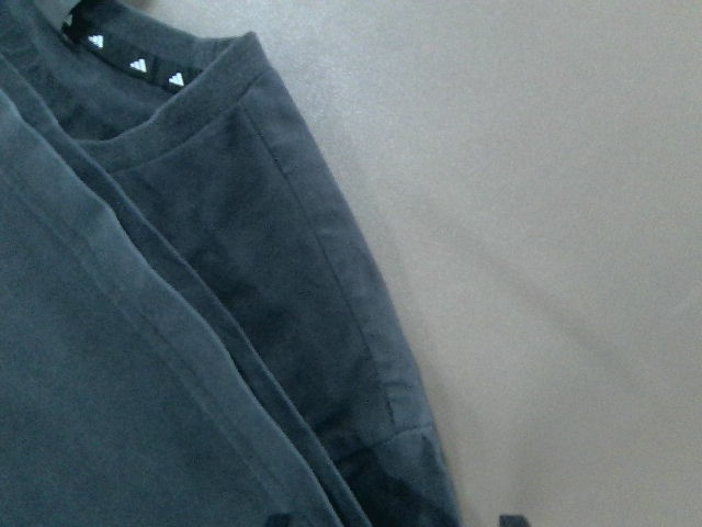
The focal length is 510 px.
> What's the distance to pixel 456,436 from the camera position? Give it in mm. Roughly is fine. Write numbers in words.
one hundred sixty-four millimetres
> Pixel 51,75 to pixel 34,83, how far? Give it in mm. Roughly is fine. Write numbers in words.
eight millimetres
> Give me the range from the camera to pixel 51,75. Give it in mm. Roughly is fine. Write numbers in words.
two hundred two millimetres
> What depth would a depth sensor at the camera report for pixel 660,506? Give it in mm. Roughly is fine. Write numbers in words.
one hundred fifty-three millimetres
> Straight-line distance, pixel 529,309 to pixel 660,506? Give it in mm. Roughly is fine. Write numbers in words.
seventy millimetres
